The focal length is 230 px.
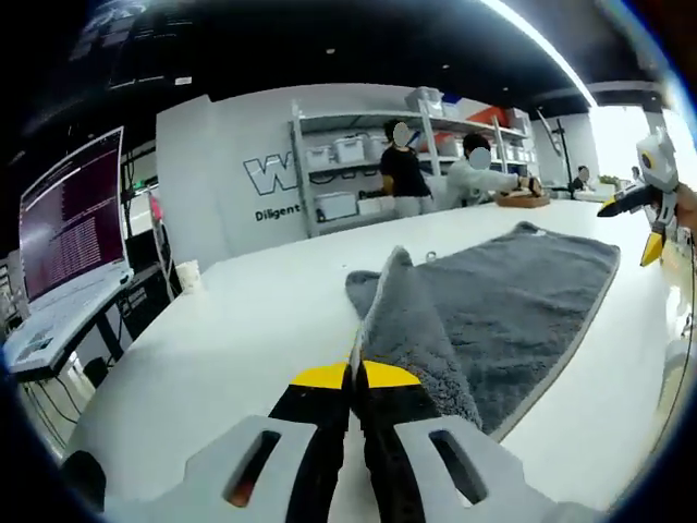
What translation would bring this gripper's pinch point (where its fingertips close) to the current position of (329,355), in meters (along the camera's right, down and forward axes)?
(-0.022, 0.047, 0.100)

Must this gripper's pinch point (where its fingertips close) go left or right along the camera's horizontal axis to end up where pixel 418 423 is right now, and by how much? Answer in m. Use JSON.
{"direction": "right", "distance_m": 0.024}

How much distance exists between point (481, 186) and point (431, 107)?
1.79 m

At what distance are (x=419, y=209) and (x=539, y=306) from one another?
1902mm

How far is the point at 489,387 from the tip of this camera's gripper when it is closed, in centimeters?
11.4

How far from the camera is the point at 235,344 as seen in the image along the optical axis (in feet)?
0.87

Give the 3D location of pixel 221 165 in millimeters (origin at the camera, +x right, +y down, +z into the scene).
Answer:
(-1509, -1102, 2176)

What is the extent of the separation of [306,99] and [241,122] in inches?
34.13

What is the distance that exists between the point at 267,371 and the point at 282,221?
2.56m

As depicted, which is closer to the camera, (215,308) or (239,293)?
(215,308)

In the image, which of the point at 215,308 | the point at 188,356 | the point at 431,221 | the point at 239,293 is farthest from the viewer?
the point at 431,221

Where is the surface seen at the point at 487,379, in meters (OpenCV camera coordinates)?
(0.104, 0.092, 0.140)

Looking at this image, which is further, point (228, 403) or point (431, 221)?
point (431, 221)

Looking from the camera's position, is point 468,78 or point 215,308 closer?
point 215,308

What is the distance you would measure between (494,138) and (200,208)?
4551 millimetres

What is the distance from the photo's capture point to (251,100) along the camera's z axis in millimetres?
2128

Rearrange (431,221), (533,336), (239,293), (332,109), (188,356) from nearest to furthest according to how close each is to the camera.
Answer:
1. (533,336)
2. (188,356)
3. (239,293)
4. (431,221)
5. (332,109)

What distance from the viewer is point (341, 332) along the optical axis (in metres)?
0.27

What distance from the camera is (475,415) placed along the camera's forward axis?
4.47 inches

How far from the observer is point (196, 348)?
26.0cm

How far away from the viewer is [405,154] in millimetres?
1980

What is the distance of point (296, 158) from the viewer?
246.6 centimetres

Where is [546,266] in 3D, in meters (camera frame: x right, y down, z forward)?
(0.330, 0.009, 0.293)

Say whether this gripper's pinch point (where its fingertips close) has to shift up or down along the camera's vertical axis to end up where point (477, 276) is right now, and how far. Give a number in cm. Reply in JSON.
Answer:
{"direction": "up", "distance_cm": 2.7}

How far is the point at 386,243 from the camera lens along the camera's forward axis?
699 mm

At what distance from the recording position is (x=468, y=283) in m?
0.30

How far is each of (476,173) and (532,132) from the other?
4255 millimetres
